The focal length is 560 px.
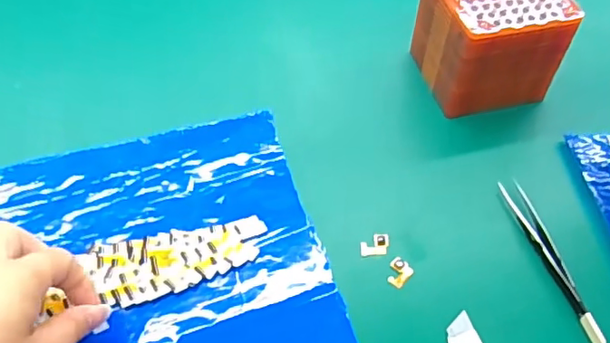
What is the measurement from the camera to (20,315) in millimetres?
260

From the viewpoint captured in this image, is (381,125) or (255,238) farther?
(381,125)

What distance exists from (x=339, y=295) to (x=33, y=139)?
0.25m

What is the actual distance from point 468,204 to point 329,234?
3.94 inches

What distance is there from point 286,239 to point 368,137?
107 millimetres

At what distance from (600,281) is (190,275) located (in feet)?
0.84

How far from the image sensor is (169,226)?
0.37 metres

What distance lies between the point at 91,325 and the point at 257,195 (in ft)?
0.43

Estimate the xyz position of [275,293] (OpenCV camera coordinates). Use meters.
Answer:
(-0.017, 0.075, 0.339)

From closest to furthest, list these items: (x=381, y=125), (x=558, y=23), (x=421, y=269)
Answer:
(x=421, y=269) < (x=558, y=23) < (x=381, y=125)

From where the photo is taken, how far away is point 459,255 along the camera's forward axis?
34.6 cm

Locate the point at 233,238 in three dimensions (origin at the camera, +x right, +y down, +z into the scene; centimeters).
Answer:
(-4.4, 4.3, 36.1)

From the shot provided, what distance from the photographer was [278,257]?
353 millimetres

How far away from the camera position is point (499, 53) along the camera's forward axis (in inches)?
15.08

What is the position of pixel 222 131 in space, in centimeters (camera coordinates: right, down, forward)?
(-5.7, -2.7, 41.9)

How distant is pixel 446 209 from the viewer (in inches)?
14.78

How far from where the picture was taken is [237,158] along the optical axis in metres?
0.40

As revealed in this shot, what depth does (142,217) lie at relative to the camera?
15.00 inches

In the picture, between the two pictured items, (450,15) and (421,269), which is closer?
(421,269)

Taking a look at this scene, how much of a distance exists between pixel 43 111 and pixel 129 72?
66 mm

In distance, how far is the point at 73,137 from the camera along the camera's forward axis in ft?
1.40

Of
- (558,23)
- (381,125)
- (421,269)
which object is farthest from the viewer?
(381,125)

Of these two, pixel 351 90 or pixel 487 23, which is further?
pixel 351 90
